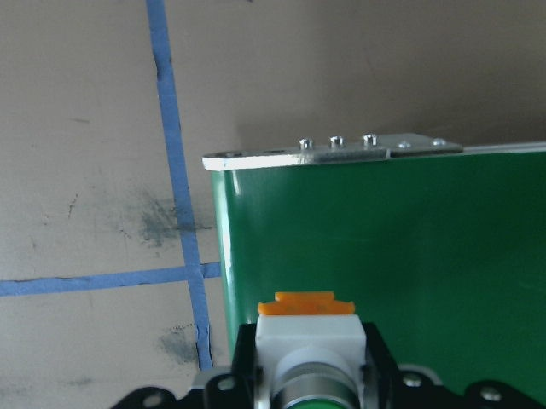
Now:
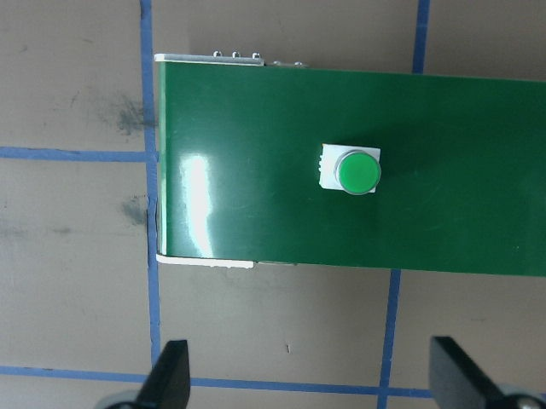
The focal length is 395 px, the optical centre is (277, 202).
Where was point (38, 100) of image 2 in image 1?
[20, 213]
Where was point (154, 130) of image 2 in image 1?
[196, 236]
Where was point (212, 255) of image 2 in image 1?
out of view
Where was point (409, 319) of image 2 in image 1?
out of view
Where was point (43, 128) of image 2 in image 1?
[32, 251]
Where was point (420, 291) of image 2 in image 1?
out of view
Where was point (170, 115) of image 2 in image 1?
[240, 251]
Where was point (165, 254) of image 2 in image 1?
out of view
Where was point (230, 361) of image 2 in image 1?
out of view
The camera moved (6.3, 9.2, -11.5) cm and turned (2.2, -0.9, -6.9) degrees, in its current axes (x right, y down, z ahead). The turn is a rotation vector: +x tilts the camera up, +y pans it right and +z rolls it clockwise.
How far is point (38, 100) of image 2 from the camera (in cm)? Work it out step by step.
In image 1: (20, 213)
Lens distortion: small
Corrected for the turn = (20, 213) rotated by (-2.2, 0.9, 6.9) degrees = (28, 198)
Parallax in y = 198 - 100 = 98 px
Pixels from centre = 198 - 202 = -4 px
Depth = (focal length · move down - pixels from centre · move ahead) / parallax = (395 · 9.2 - (-4) · (-11.5)) / 98 = (3634 - 46) / 98 = 3588 / 98 = 36.6 cm
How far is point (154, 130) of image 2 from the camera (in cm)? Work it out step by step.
In image 1: (196, 236)
Lens distortion: small
Corrected for the turn = (196, 236) rotated by (-2.2, 0.9, 6.9) degrees = (198, 242)
Parallax in y = 242 - 130 = 112 px
Pixels from centre = 242 - 202 = 40 px
Depth = (focal length · move down - pixels from centre · move ahead) / parallax = (395 · 9.2 - 40 · (-11.5)) / 112 = (3634 - (-460)) / 112 = 4094 / 112 = 36.6 cm
